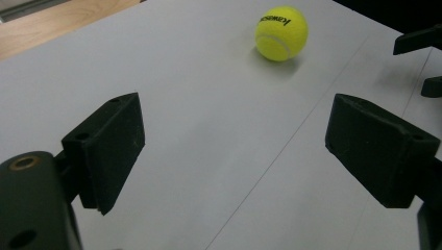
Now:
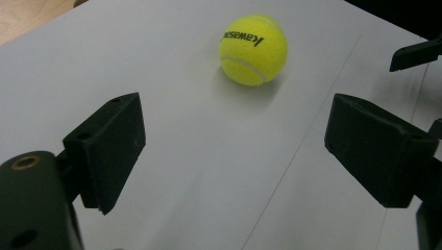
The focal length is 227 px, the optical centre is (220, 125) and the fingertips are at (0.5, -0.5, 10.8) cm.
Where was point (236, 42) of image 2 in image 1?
[270, 22]
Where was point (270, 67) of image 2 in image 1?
[294, 42]
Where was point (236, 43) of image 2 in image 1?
[270, 23]
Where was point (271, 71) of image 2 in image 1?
[295, 46]
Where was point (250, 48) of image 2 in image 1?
[280, 27]
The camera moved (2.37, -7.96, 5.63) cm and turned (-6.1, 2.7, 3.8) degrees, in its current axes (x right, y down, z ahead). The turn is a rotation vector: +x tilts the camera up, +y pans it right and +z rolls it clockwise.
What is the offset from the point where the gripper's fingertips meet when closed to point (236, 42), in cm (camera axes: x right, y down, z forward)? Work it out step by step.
Match in image 1: (270, 22)
Lens distortion: small
Corrected for the turn = (270, 22) rotated by (6.1, -2.7, -3.8) degrees = (253, -11)
Shift in y = -11 - 42 = -53 px
Pixels from centre = -11 - 125 = -136 px
Depth = (focal length * move down - pixels from centre * move ahead) / shift = (227 * (-7.96) - (-136) * 5.63) / (-53) = (-1806.92 - (-765.68)) / (-53) = -1041.24 / (-53) = 19.6 cm
Right of the camera = (x - centre x) * depth / focal length = (236 - 220) * 19.6 / 227 = 1.4 cm
Down from the camera = (y - centre y) * depth / focal length = (42 - 125) * 19.6 / 227 = -7.2 cm
From the fingertips = (right, down, depth) - fingertips = (1.4, -7.2, 19.6) - (0.5, -0.5, 10.8) = (0.9, -6.7, 8.8) cm
Is that point where the fingertips would close? no
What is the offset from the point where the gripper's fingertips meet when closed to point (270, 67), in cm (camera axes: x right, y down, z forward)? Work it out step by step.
Match in image 1: (294, 42)
Lens distortion: small
Corrected for the turn = (294, 42) rotated by (6.1, -2.7, -3.8) degrees = (279, 10)
Shift in y = 10 - 67 = -57 px
Pixels from centre = 10 - 125 = -115 px
Depth = (focal length * move down - pixels from centre * move ahead) / shift = (227 * (-7.96) - (-115) * 5.63) / (-57) = (-1806.92 - (-647.45)) / (-57) = -1159.47 / (-57) = 20.3 cm
Right of the camera = (x - centre x) * depth / focal length = (270 - 220) * 20.3 / 227 = 4.5 cm
Down from the camera = (y - centre y) * depth / focal length = (67 - 125) * 20.3 / 227 = -5.2 cm
From the fingertips = (right, down, depth) - fingertips = (4.5, -5.2, 20.3) - (0.5, -0.5, 10.8) = (4.0, -4.7, 9.5) cm
Is that point where the fingertips would close? no
